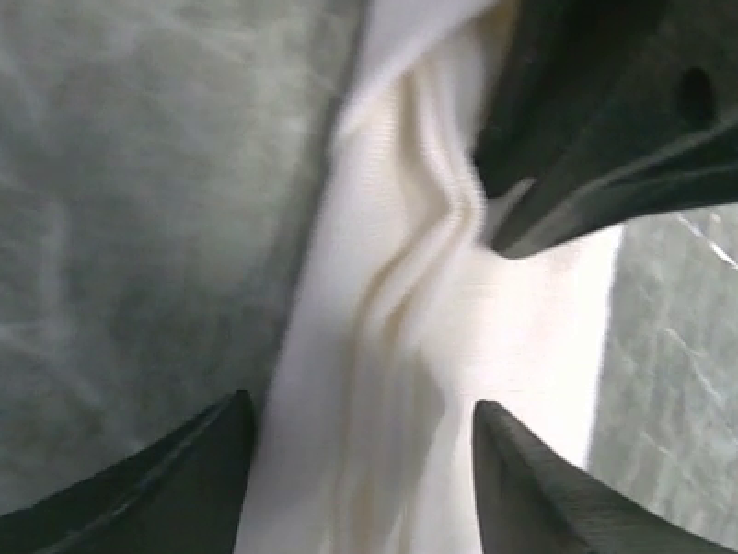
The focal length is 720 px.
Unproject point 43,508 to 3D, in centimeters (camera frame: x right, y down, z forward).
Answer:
(-4.0, 2.8, 8.7)

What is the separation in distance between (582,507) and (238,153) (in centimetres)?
9.7

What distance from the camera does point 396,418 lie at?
159 millimetres

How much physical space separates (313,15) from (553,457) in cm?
10.3

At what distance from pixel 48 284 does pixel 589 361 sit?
0.130 m

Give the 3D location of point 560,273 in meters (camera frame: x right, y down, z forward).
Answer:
(0.048, -0.001, 0.179)

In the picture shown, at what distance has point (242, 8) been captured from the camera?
14.8 cm

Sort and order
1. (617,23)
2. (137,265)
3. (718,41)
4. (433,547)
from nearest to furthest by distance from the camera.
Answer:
(718,41), (617,23), (137,265), (433,547)

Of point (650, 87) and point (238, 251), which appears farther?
point (238, 251)

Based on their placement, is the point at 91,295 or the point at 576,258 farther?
the point at 576,258

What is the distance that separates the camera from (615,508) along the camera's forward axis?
0.290ft

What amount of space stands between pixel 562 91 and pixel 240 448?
0.090 metres

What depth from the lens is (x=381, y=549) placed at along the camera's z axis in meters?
0.159

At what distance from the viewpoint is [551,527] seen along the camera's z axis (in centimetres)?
8.3

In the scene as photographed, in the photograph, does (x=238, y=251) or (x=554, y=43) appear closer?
(x=554, y=43)

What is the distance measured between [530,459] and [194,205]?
82mm

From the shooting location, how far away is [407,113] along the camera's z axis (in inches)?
6.09

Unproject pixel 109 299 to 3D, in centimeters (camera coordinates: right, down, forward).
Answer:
(-4.9, 0.4, 13.8)

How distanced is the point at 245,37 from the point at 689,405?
0.598 ft

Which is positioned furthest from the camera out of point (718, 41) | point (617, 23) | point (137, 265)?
point (137, 265)

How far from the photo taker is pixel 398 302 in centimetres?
15.7

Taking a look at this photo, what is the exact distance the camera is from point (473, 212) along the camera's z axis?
6.26 inches

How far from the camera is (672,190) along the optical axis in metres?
0.142
